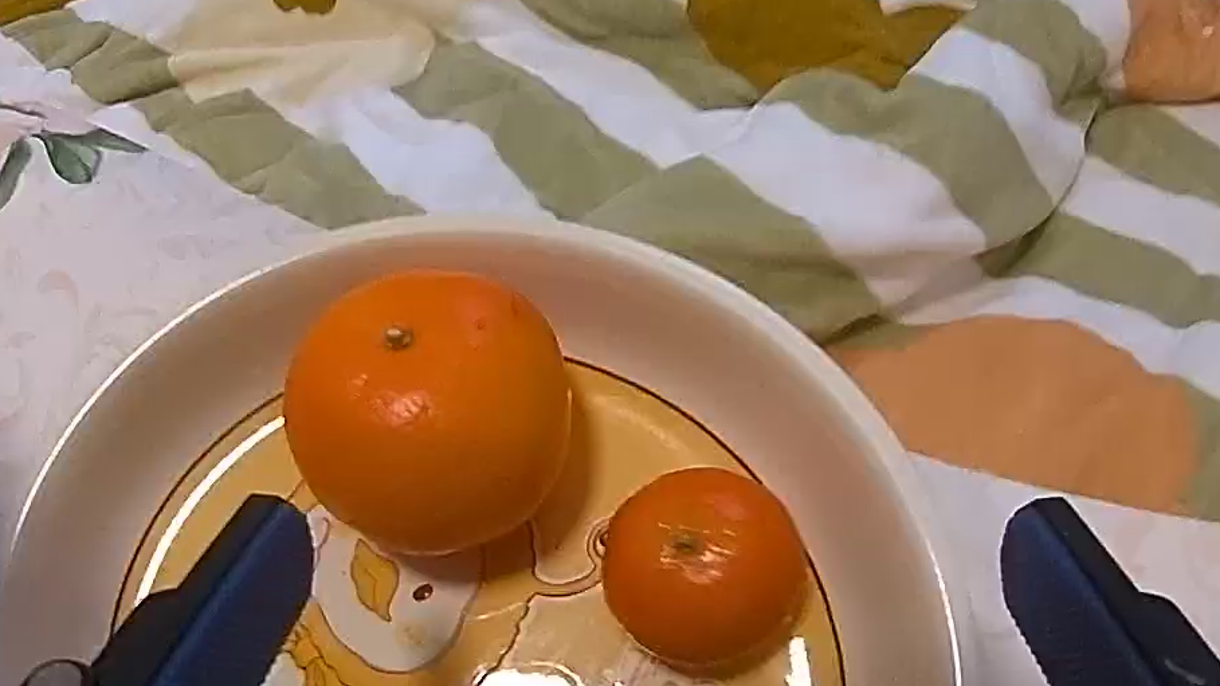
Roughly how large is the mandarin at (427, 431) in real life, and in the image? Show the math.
Actual span ~ 5.5 cm
Opposite edges: (427, 270), (427, 555)
Span in the image = 555 - 270 = 285 px
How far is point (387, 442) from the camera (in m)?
0.140
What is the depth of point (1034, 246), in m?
0.451
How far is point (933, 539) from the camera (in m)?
0.137
